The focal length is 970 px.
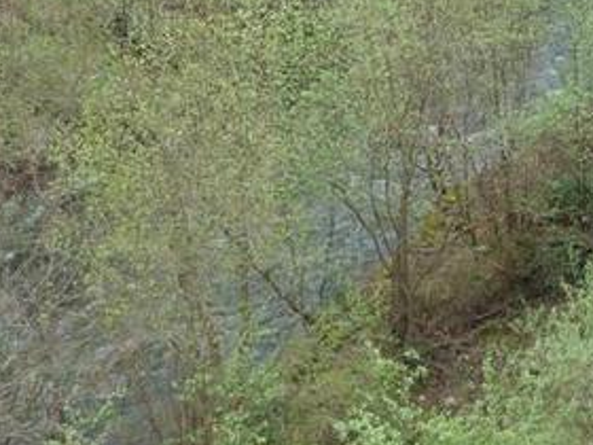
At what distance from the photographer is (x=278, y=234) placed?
468 inches

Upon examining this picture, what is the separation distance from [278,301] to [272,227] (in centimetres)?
217

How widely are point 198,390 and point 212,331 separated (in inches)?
25.7

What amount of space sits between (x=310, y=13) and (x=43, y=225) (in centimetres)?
508

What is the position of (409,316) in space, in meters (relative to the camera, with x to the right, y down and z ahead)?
(1.69, 1.37, 14.26)

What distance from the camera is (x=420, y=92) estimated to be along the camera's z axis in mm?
12844

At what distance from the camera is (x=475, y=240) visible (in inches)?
602

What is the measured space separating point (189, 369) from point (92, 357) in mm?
1308

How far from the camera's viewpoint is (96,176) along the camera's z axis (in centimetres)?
1192

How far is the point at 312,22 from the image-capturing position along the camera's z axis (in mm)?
14341

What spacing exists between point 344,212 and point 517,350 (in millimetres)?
3727

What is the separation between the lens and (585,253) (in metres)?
14.9

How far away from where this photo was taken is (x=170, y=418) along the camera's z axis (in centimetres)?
1185

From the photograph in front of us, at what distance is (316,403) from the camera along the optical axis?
11493 millimetres

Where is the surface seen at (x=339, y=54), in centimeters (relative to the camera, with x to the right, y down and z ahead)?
(63, -238, 1364)

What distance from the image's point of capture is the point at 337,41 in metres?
13.7

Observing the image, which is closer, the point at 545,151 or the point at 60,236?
the point at 60,236

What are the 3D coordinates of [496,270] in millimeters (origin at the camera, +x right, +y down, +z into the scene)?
(3134, 752, 14928)

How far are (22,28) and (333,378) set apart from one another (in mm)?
9427
